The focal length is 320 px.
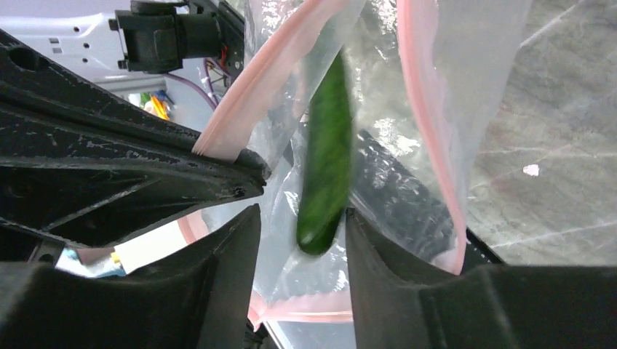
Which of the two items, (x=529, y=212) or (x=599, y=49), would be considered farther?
(x=529, y=212)

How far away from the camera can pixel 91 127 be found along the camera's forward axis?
99 mm

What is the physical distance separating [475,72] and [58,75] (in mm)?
244

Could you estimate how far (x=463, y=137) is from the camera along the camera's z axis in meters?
0.25

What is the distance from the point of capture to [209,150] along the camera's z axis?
10.8cm

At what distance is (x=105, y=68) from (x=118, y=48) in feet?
0.11

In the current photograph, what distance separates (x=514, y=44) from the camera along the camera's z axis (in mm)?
208

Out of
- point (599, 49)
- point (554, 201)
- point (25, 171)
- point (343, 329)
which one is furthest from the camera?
point (343, 329)

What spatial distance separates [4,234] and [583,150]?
0.30 metres

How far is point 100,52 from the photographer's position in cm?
38.9

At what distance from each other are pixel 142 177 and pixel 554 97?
0.779 feet

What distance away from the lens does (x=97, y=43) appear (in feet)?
1.26

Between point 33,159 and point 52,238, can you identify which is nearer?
point 33,159

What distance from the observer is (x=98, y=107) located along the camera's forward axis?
0.327 feet

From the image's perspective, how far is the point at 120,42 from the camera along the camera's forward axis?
0.39m

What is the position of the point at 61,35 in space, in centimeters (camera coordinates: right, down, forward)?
(-29.7, -16.1, 36.7)

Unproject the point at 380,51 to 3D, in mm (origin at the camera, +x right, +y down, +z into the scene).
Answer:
(61, -111, 288)

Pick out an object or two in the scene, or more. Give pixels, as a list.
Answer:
- long green pod (326, 163)
